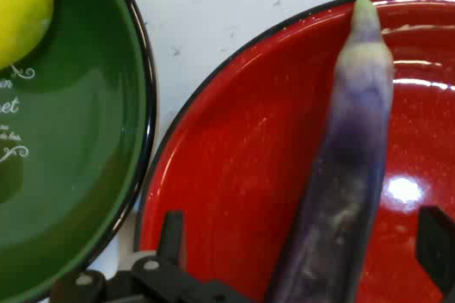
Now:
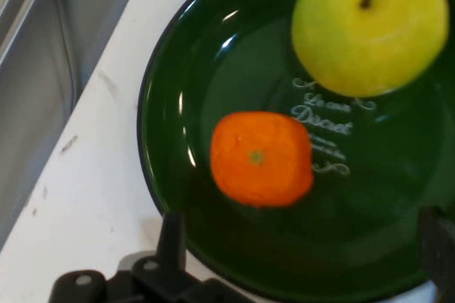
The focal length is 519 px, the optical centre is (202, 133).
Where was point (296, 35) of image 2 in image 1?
out of view
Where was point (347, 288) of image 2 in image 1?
[33, 282]
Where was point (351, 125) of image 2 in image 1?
[17, 100]
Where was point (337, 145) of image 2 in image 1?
[10, 127]
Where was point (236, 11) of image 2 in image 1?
out of view
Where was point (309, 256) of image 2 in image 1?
[7, 257]
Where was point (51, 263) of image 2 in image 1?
out of view
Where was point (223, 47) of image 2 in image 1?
out of view
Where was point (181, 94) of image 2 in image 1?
out of view
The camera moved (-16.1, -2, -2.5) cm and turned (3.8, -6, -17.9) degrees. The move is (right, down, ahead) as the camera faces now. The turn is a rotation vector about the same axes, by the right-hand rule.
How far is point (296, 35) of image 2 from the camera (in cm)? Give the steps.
Same point in image 1: out of view, so can't triangulate
Depth by eye: about 30.1 cm
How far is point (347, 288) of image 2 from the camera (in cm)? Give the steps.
Same point in image 1: (33, 282)
Lens distortion: small
Without the rotation = (33, 282) rotated by (-3.8, 6, 17.9) degrees = (46, 263)
Disparity in x = 46 - 347 = -301 px
Pixels from centre = 46 - 202 = -156 px
Depth = (focal length * move right - pixels from centre * move ahead) / disparity = (519 * (-16.1) - (-156) * (-2.5)) / (-301) = (-8355.9 - 390) / (-301) = -8745.9 / (-301) = 29.1 cm
